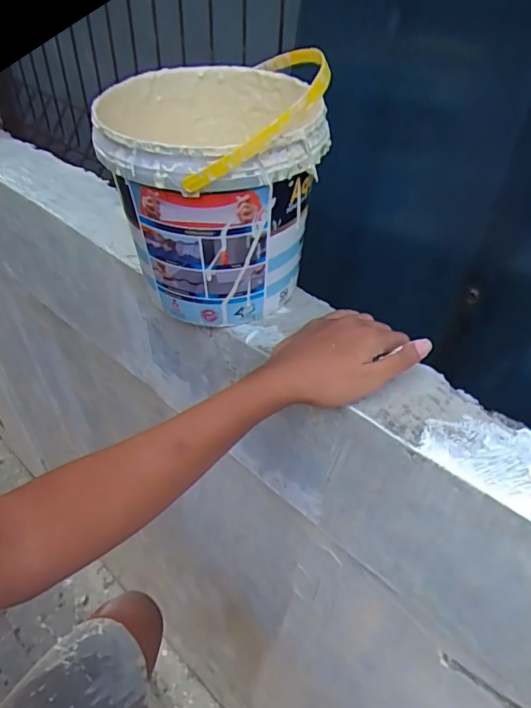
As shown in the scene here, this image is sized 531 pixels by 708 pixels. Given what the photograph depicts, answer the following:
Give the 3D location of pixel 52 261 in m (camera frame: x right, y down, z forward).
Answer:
(-0.293, -0.127, 0.665)

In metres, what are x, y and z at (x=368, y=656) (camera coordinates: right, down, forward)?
(0.142, 0.416, 0.665)

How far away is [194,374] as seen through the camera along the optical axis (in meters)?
0.570

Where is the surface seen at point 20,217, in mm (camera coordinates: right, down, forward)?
(-336, -188, 664)

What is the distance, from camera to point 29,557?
34.1cm

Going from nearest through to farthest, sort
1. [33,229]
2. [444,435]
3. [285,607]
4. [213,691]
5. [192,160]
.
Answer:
1. [192,160]
2. [444,435]
3. [33,229]
4. [285,607]
5. [213,691]

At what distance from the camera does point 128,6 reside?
797mm

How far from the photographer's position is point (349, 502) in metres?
0.488

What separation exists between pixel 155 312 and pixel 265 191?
23.5 centimetres

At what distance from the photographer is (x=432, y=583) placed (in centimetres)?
45.2

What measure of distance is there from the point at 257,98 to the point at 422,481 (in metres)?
0.376

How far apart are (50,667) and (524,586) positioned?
502 mm

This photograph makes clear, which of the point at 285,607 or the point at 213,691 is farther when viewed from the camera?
the point at 213,691

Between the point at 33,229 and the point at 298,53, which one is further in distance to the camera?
the point at 33,229

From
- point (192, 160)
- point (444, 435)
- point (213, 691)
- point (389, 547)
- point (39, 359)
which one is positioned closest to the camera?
point (192, 160)

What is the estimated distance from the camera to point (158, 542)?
122.5 cm

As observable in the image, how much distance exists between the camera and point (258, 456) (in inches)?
22.35

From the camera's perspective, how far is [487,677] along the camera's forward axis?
1.606 ft

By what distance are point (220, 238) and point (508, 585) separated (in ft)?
1.207

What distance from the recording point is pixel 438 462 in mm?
387

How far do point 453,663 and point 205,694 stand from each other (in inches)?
60.44

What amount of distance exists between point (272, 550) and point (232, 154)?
1.876 ft

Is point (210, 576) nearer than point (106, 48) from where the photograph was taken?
No
